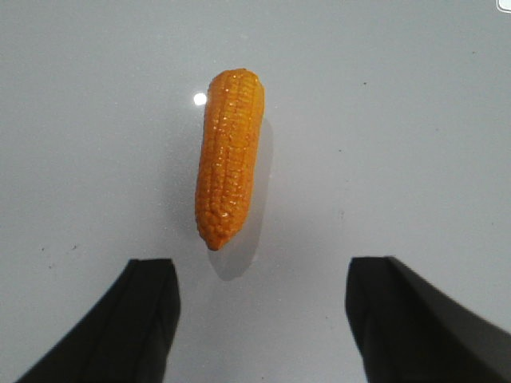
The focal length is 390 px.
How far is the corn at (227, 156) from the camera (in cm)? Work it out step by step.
Physical span ~ 13.4 cm
Edge pixels: (214, 250), (240, 69)
Apparent span = sqrt((240 - 214)**2 + (250 - 69)**2) = 183 px
Distance = focal length * physical span / apparent span = 390 * 13.4 / 183 = 28.6 cm
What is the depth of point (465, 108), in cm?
32.3
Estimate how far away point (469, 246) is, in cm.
28.5
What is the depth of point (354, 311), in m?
0.10
